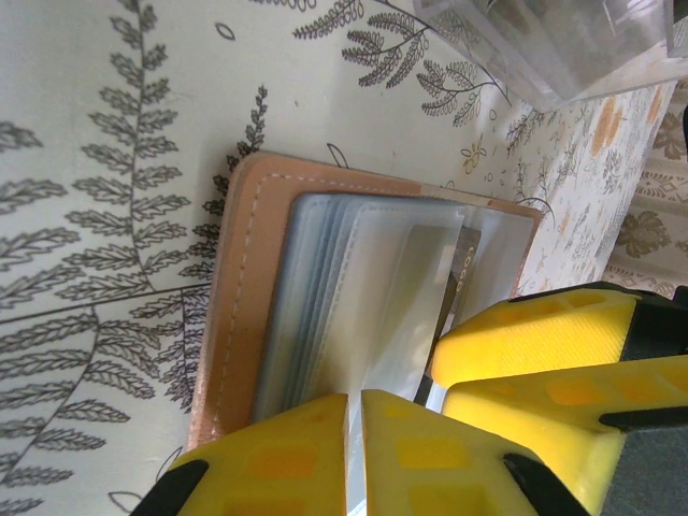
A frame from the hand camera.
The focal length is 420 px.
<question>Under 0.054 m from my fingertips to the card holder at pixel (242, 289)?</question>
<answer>yep</answer>
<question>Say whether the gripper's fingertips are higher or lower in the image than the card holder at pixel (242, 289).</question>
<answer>lower</answer>
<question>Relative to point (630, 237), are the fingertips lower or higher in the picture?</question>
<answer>lower</answer>
